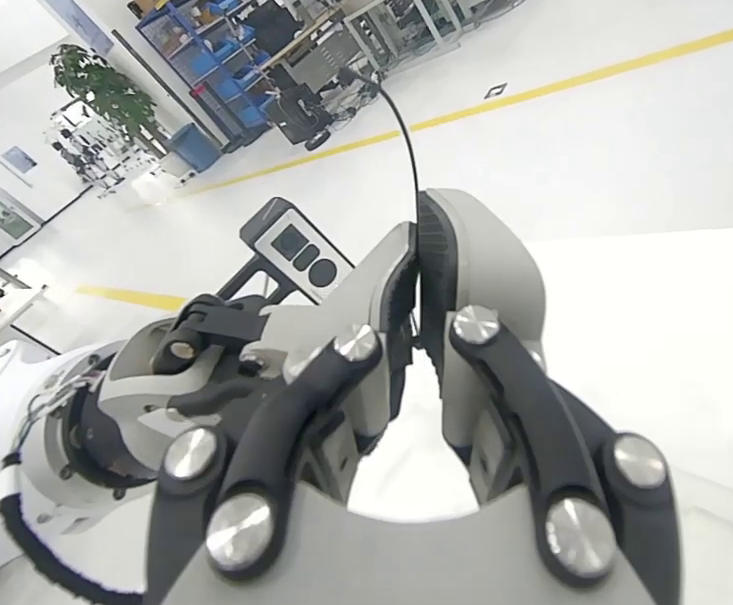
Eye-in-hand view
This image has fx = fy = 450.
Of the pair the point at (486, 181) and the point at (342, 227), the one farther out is the point at (342, 227).
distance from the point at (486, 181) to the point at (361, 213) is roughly 75 centimetres
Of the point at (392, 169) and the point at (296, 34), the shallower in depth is the point at (392, 169).
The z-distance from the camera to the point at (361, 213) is 236 centimetres.
